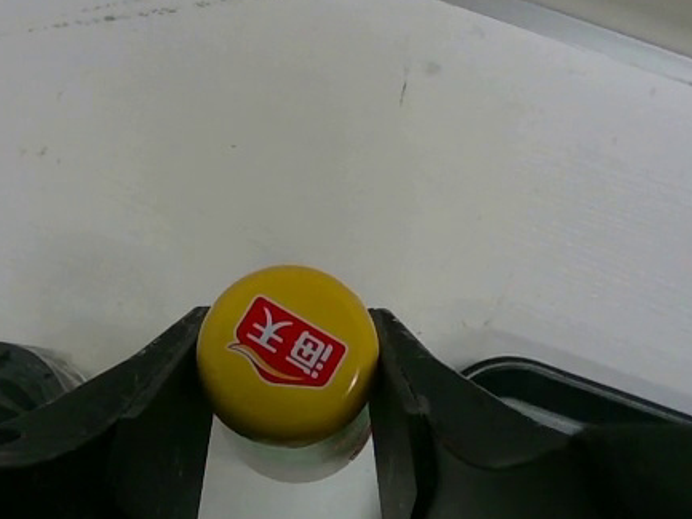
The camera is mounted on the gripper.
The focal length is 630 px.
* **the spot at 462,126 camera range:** 34.1 centimetres
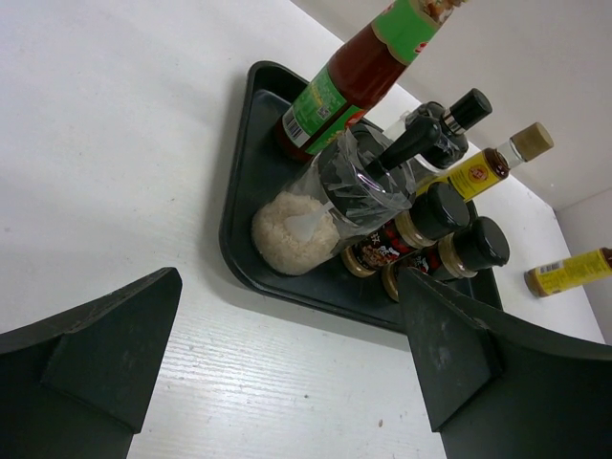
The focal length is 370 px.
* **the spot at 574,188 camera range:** 77.3 centimetres
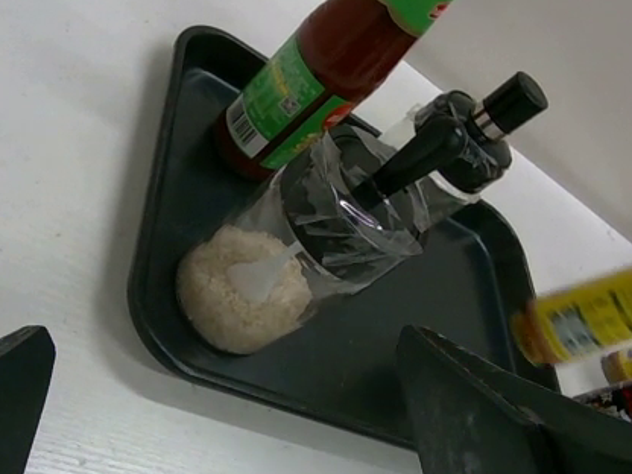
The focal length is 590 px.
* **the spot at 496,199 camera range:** 61.4 centimetres
